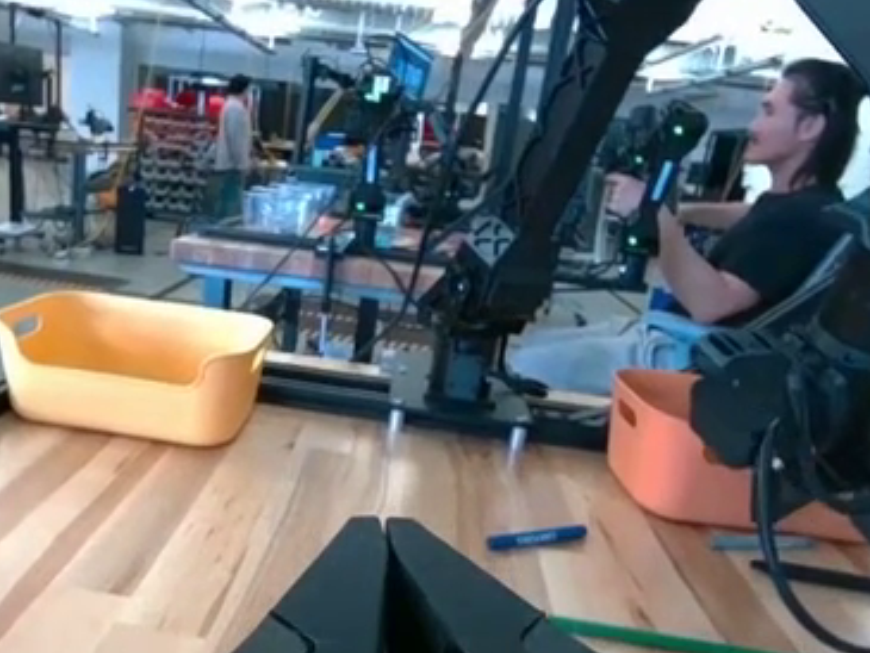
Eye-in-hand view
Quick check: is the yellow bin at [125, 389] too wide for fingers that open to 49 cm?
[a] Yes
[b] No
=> b
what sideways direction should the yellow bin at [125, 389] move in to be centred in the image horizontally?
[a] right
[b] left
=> a
